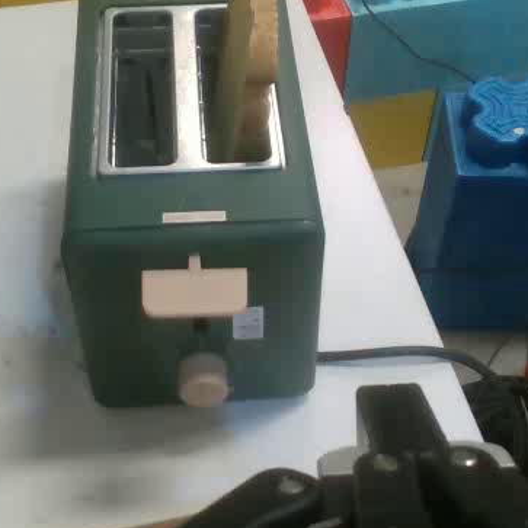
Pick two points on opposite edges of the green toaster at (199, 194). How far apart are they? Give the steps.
Physical size ≈ 12.2 cm
Endpoints: (66, 194), (316, 194)
Apparent size = 316 − 66 = 250 px
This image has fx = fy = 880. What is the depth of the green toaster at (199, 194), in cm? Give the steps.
Distance from the camera = focal length × physical size ÷ apparent size = 880 × 12.2 ÷ 250 = 42.9 cm
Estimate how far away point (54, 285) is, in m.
0.593
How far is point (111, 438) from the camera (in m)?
0.520
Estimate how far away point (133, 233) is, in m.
0.415
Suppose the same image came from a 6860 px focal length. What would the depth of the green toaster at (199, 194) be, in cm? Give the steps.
Distance from the camera = focal length × physical size ÷ apparent size = 6860 × 12.2 ÷ 250 = 334.8 cm
